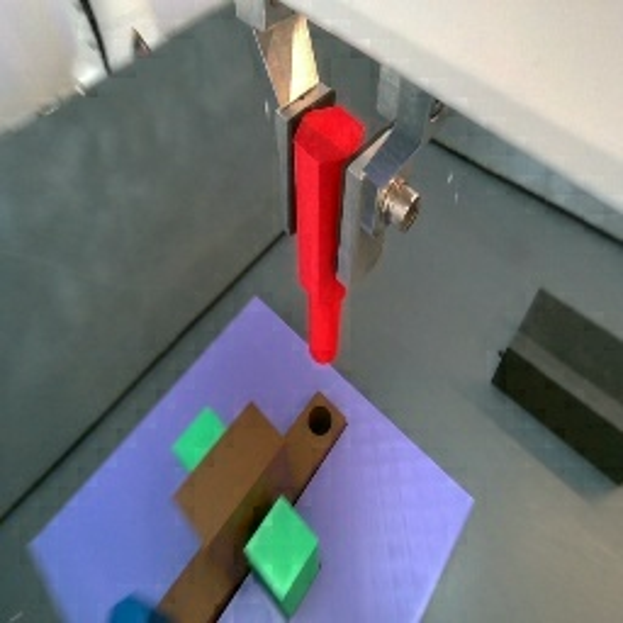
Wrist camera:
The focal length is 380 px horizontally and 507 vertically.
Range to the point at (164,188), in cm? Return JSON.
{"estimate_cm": 41.1}
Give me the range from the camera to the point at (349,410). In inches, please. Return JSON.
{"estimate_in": 12.3}
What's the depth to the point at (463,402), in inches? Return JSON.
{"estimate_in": 14.6}
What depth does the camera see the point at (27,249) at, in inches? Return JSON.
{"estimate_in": 13.6}
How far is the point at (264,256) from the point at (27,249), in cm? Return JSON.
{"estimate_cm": 24.2}
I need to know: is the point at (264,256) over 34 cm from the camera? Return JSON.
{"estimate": true}
